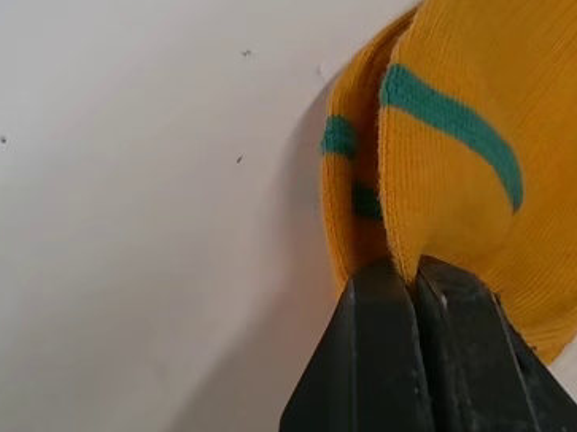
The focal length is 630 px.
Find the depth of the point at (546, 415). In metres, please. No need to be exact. Roughly 0.06m.
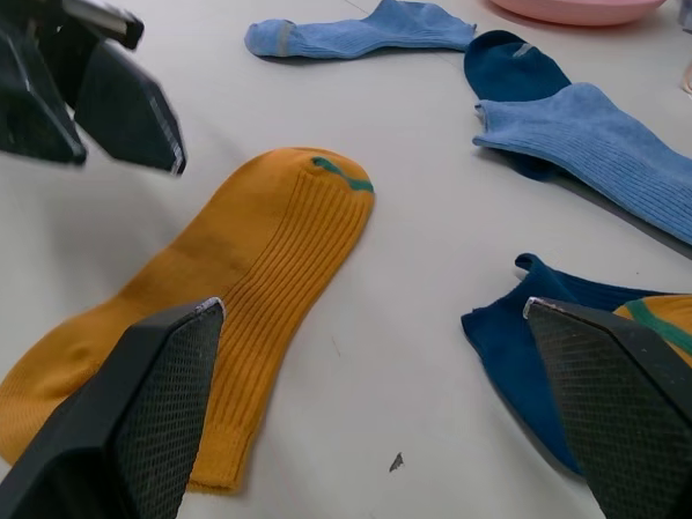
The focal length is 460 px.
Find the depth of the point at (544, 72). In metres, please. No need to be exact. Roughly 0.35m.
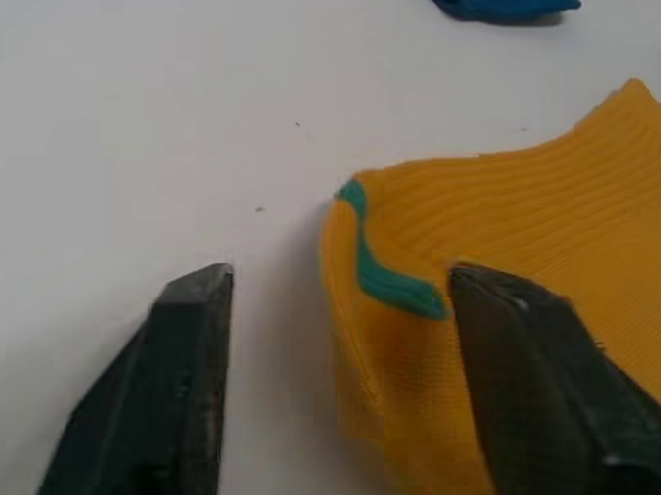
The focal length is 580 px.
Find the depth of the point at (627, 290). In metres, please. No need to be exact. Roughly 0.14m.
